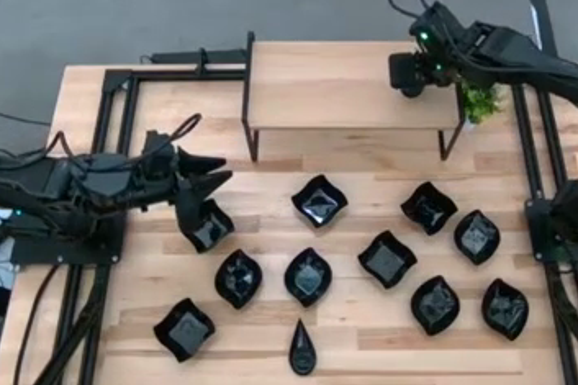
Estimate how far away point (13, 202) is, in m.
0.858
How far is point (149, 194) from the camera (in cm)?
77.6
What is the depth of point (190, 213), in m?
0.742
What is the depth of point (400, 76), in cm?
90.0
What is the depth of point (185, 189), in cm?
75.9
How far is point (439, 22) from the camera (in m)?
0.785
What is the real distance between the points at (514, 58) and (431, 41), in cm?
13.1
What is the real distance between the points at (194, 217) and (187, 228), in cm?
2.3
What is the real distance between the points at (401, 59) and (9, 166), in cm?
63.2
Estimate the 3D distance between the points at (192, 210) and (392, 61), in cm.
41.8
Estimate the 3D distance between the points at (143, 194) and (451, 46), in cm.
51.2
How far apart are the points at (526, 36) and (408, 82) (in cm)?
21.9
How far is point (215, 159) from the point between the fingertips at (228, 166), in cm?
2.4
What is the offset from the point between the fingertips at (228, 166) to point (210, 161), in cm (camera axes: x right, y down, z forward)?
-2.9, -0.8, -0.2
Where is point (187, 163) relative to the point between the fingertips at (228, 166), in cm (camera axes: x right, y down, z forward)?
-6.3, -0.6, -1.3
